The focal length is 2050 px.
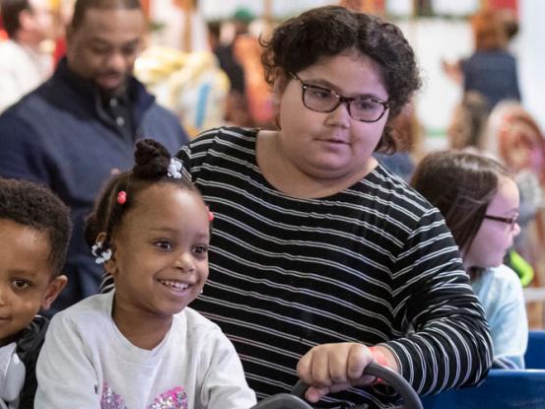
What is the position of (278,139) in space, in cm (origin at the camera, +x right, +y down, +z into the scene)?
(1, -13, 409)

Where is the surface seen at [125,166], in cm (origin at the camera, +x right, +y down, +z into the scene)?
(-44, -11, 607)

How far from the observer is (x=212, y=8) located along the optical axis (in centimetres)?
1621

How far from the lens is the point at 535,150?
11.5m

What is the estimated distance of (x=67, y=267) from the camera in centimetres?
581

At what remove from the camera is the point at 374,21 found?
12.9ft

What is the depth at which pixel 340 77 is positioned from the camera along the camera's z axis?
12.5 feet

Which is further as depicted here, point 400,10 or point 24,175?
point 400,10

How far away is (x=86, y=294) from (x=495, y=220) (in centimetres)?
147

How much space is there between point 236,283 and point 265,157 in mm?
321

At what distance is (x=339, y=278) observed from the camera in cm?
378

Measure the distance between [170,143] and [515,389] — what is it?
2654 millimetres

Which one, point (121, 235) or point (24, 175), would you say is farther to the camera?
point (24, 175)

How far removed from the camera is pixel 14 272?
3.70 meters

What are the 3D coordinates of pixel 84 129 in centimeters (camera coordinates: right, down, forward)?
(-56, -22, 606)

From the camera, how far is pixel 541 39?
60.5 feet

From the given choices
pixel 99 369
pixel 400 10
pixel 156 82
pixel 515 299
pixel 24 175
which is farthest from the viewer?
pixel 400 10

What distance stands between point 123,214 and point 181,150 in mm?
789

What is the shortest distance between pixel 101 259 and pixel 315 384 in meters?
0.45

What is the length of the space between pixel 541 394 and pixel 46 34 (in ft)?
20.9

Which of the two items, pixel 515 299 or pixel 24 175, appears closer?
pixel 515 299

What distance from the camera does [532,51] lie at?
1844 centimetres

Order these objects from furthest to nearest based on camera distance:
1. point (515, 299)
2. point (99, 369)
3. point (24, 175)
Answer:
point (24, 175), point (515, 299), point (99, 369)
